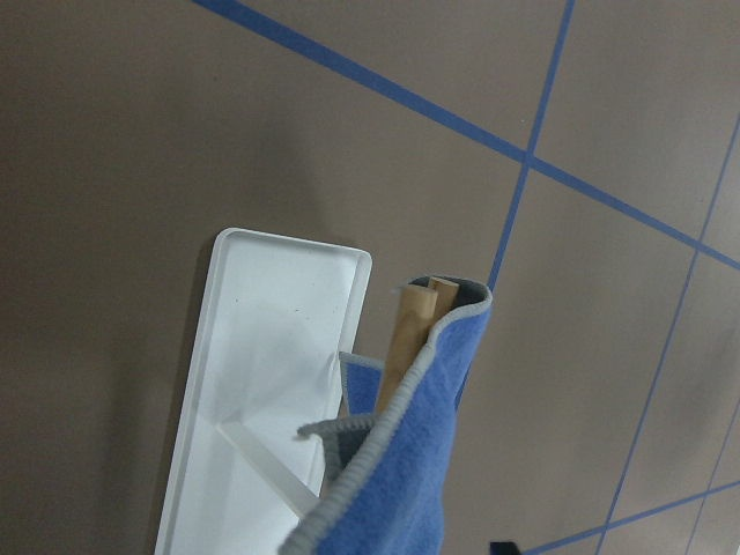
(1) If you measured straight from the point at (261, 347) to the towel at (399, 463) with a ruler, what would you get, in centimetres? Roughly is fine. Say it as you would aloud.
Solution: nineteen centimetres
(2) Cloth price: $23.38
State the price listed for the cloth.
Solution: $23.38
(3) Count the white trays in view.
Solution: One
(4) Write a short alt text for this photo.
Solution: A blue cloth with grey stitched edges beside a white tray on a brown surface with blue lines.
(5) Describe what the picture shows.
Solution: A blue cloth with grey edging is wrapped around light wooden pieces next to a shallow white tray, on a brown surface crossed by blue lines.
(6) What's the camera's distance to the point at (261, 347), in centimetres? Roughly is fine. Say it as you would aloud.
Solution: thirty-three centimetres
